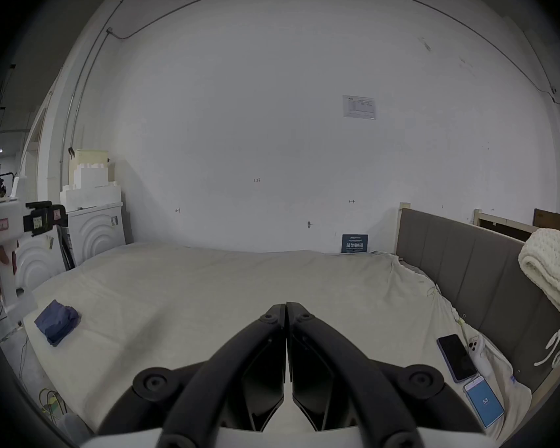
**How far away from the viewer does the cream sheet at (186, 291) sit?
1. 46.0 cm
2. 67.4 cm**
2

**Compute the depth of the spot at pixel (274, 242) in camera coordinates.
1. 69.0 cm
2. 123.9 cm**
2

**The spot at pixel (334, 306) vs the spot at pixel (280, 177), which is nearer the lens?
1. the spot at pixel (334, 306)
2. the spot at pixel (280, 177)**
1

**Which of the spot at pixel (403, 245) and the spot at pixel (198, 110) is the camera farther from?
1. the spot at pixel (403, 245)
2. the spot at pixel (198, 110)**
2

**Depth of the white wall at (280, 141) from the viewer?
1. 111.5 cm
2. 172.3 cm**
1

